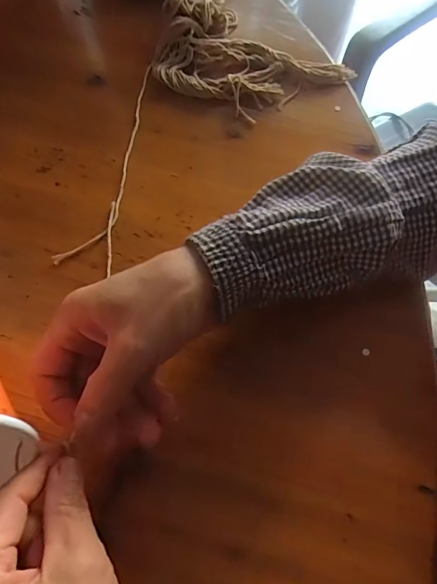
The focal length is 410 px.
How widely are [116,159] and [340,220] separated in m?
0.209

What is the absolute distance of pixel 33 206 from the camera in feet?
1.114

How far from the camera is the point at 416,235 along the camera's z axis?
264mm

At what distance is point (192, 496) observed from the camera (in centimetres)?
25.4

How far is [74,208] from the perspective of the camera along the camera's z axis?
338 millimetres

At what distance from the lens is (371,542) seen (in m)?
0.241

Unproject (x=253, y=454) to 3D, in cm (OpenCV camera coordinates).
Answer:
(2.2, 10.2, 26.2)

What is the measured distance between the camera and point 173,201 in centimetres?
33.8

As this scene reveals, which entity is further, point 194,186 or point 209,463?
point 194,186

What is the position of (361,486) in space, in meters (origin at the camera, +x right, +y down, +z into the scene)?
(0.089, 0.121, 0.254)

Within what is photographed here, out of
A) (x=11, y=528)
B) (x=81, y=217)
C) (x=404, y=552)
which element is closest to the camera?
(x=11, y=528)

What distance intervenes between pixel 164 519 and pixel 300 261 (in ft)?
0.563

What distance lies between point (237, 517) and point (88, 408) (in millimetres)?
112

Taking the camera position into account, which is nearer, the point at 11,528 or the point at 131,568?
the point at 11,528

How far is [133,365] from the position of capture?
208 mm

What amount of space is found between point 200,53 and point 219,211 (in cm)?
17.1

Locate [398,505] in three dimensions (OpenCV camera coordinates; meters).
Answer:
(0.111, 0.131, 0.249)

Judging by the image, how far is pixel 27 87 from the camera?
14.90 inches

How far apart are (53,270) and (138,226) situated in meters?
0.070

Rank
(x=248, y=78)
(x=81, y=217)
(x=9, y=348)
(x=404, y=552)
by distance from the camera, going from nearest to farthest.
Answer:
1. (x=404, y=552)
2. (x=9, y=348)
3. (x=81, y=217)
4. (x=248, y=78)

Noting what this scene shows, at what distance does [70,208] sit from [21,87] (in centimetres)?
13.6

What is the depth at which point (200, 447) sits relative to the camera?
26.3cm

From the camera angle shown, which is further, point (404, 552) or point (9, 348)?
point (9, 348)
